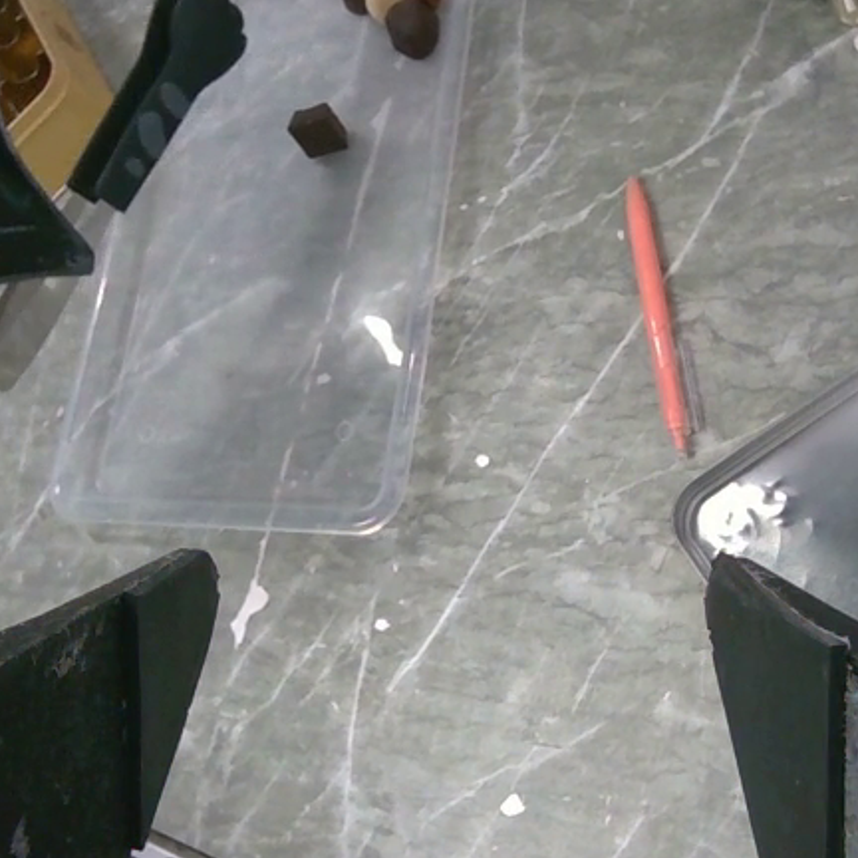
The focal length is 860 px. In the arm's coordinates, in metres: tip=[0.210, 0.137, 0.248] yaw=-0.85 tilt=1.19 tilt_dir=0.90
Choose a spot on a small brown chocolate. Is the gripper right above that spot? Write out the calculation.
Small brown chocolate: at (316, 126)
Spot straight below the gripper: (720, 656)
Offset right in the picture: about -0.204 m
Offset up in the picture: about 0.308 m
Picture right, in the arm's axes = (cos(yaw), sin(yaw)) = (cos(-0.85), sin(-0.85)) = (0.660, -0.751)
Picture up, in the arm's axes = (-sin(yaw), cos(yaw)) = (0.751, 0.660)
Move = offset right * picture right + offset up * picture up = -0.204 * (0.660, -0.751) + 0.308 * (0.751, 0.660) = (0.097, 0.356) m
Goal = tip + move = (0.210, 0.137) + (0.097, 0.356) = (0.307, 0.493) m
Length of the move = sqrt(0.097^2 + 0.356^2) = 0.369 m
Lined up (within 0.02 m)? 0.369 >= 0.02, so no
